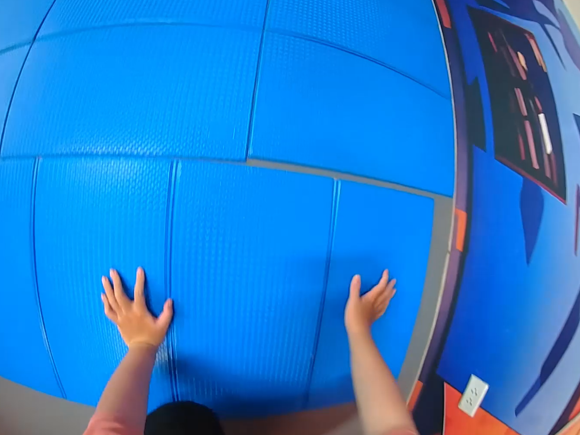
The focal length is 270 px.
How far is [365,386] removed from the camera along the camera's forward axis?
1.302 ft

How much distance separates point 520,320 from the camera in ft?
1.44

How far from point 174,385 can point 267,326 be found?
0.899ft

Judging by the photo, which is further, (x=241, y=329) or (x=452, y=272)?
(x=452, y=272)

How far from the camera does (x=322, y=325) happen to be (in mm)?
585

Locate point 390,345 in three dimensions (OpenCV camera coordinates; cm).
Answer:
(28.5, 35.0, 64.0)

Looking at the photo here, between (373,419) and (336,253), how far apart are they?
361 mm

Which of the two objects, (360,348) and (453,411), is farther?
(453,411)

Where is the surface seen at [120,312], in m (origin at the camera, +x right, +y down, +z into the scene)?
(-0.337, 0.185, 0.426)

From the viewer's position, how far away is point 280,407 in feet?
1.91

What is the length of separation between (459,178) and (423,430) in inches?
34.48

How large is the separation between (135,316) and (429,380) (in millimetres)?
902

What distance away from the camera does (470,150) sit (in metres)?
0.66

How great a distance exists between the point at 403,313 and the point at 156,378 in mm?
652

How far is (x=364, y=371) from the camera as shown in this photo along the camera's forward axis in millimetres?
424

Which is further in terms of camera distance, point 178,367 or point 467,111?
point 467,111

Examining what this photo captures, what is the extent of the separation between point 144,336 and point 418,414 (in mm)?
932

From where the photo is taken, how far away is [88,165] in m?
0.91

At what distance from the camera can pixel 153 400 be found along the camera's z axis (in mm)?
453

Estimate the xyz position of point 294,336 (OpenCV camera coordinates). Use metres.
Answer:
(0.013, 0.273, 0.570)

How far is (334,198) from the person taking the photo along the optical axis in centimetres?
58.2
